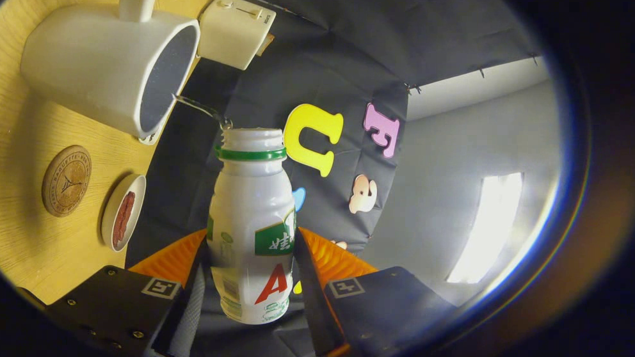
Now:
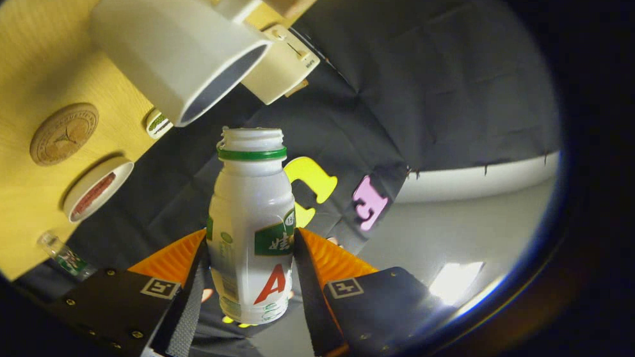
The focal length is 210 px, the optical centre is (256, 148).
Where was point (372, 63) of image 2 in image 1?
out of view
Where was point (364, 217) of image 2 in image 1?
[383, 144]
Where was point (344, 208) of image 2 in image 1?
[360, 141]
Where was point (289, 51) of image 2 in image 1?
[241, 15]
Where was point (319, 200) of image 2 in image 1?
[333, 141]
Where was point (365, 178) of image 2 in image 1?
[369, 106]
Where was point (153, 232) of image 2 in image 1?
[195, 226]
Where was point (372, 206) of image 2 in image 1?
[387, 132]
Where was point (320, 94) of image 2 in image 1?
[292, 41]
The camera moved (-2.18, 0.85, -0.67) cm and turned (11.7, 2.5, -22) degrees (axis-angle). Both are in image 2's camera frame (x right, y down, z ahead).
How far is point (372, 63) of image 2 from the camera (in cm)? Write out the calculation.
Match in image 1: out of view, so can't triangulate
Depth ≈ 89.1 cm
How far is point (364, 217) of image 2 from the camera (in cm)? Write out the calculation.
Match in image 1: (383, 144)
Lens distortion: too large to triangulate
Depth ≈ 109.3 cm
